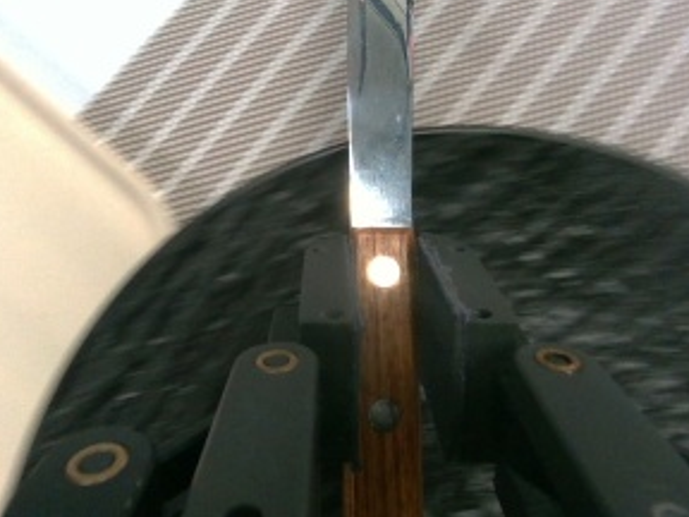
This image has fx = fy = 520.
deeper of the knife seen at (381, 142) and the black plate seen at (606, 259) ... the black plate
the surface at (381, 163) distance from lens ... 9.6 cm
Euclidean distance the knife seen at (381, 142) to the surface at (104, 128) ... 10.1 cm
